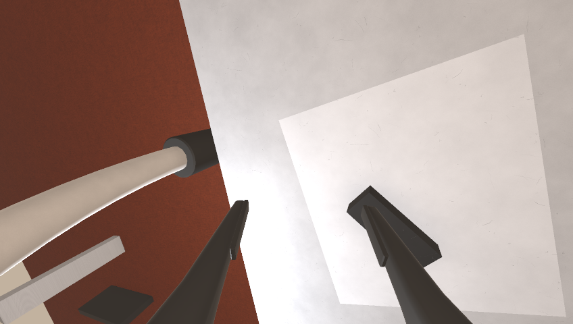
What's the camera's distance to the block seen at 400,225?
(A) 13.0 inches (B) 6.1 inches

A

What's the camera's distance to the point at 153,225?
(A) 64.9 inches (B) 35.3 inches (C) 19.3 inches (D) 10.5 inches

A

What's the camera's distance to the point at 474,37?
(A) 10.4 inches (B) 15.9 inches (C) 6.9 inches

A

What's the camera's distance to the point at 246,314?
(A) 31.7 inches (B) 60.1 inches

B

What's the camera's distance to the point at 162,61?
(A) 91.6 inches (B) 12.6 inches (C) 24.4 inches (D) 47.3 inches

D

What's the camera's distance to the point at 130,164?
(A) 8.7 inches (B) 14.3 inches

B

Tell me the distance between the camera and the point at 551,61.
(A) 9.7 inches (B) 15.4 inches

A

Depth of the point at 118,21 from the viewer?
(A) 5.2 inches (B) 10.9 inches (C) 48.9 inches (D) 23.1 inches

C

